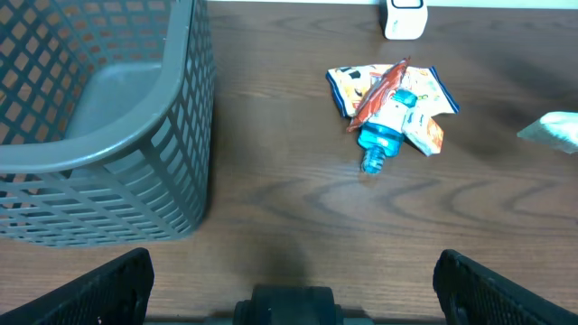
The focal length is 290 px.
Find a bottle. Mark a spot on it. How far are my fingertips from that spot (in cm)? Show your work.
Where the fingertips would meet: pixel (288, 267), depth: about 9.5 cm
Bottle: pixel (380, 140), depth: about 47.2 cm
Ahead = object depth - fingertip depth = 47.2 - 9.5 = 37.7 cm
Right of the fingertips: about 14.5 cm
Down from the fingertips: about -7.1 cm
Total distance = sqrt(ahead^2 + right^2 + down^2) = sqrt(37.7^2 + 14.5^2 + (-7.1)^2) = 41.0 cm
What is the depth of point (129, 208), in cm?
26.6
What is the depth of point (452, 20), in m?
0.72
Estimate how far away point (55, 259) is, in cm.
39.7
